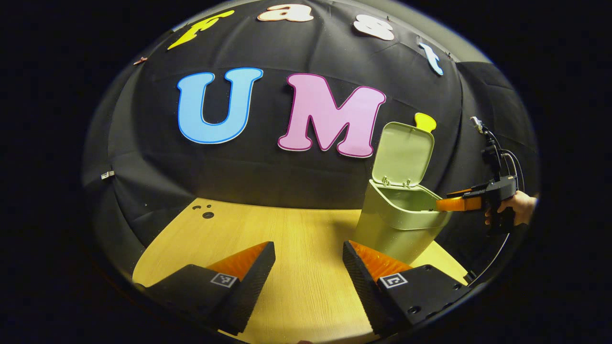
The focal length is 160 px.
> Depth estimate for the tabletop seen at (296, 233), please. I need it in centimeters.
about 52.1 centimeters
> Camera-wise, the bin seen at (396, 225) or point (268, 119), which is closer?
the bin seen at (396, 225)
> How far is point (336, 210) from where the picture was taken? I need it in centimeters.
about 68.6 centimeters
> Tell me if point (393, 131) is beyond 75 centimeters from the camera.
no
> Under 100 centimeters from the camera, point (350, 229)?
yes
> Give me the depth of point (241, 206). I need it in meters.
about 0.636 meters
